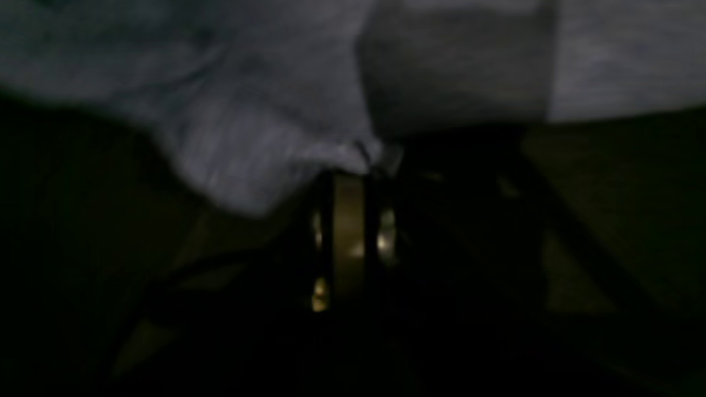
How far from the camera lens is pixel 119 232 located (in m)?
0.132

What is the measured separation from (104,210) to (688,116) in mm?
176

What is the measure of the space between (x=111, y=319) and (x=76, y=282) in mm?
18

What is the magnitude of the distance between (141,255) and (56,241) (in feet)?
0.107

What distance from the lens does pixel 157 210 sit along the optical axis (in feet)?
0.426

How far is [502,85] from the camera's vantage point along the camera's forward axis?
0.105 metres

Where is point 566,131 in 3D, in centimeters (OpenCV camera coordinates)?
(5.8, -1.8, 10.7)

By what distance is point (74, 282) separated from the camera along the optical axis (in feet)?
0.439

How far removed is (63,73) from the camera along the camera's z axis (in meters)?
0.116

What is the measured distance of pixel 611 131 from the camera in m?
0.105

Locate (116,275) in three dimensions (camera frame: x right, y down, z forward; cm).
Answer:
(-7.8, 2.6, 13.1)

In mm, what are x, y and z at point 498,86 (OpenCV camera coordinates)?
(39, -30, 105)

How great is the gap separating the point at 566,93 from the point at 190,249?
11.9 cm

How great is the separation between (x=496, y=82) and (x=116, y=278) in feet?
0.433

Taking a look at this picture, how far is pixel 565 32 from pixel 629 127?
31mm

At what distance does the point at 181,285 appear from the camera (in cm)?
12.7

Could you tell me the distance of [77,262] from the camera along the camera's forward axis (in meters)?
0.134

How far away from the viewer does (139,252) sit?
0.130 metres
